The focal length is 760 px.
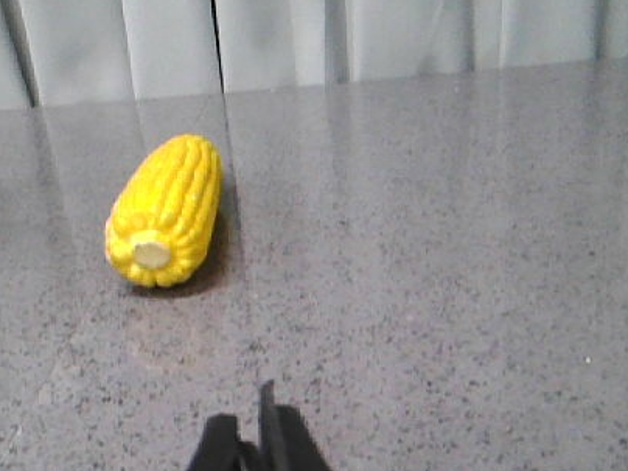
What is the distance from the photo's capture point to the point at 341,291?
35.7cm

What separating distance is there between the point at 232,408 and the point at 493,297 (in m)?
0.131

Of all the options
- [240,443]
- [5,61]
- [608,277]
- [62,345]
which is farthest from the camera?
[5,61]

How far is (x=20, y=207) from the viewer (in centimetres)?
49.8

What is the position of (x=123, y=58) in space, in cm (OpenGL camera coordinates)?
(-19.2, 17.8, -76.4)

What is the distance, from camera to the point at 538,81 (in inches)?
27.44

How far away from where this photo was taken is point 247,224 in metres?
0.441

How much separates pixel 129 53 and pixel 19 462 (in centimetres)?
57.3

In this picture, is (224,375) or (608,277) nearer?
(224,375)

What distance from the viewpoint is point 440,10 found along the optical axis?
2.434 ft

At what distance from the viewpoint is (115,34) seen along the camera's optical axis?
0.754 metres

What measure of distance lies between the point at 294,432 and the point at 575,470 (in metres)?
0.165

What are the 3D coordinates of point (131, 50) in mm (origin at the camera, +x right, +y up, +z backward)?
(-180, 183, -751)

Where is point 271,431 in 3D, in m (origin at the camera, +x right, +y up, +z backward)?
(-0.006, -0.027, -0.104)

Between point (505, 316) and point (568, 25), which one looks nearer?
point (505, 316)

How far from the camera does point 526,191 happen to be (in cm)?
45.9

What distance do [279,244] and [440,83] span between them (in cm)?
37.3

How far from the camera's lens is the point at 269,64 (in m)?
0.761

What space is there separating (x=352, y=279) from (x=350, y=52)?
441 mm

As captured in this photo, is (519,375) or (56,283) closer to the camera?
(519,375)

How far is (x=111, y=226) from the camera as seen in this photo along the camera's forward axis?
0.358 metres

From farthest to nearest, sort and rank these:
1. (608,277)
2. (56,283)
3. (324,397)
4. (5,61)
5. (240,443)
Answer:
1. (5,61)
2. (56,283)
3. (608,277)
4. (324,397)
5. (240,443)

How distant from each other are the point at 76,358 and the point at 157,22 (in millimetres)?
499
